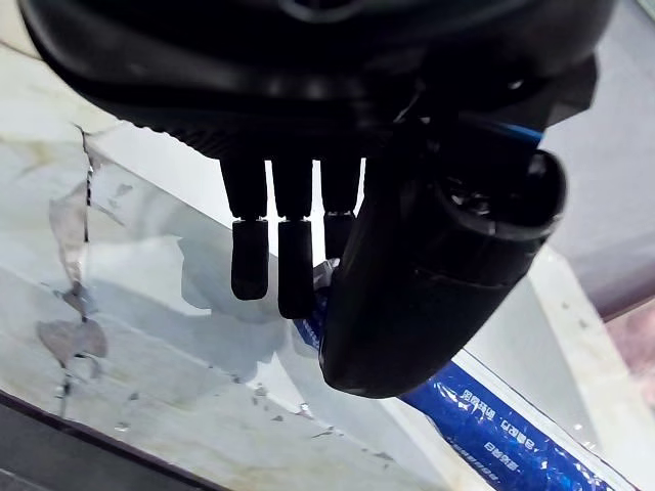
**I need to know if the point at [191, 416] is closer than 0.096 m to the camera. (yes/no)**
no

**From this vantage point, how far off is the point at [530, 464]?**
0.077 m

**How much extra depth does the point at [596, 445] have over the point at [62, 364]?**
0.104 m

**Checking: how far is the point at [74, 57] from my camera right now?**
0.046 m

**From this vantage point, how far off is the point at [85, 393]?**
0.165 m

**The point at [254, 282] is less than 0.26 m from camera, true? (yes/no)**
yes

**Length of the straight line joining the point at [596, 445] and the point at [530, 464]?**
0.256 m

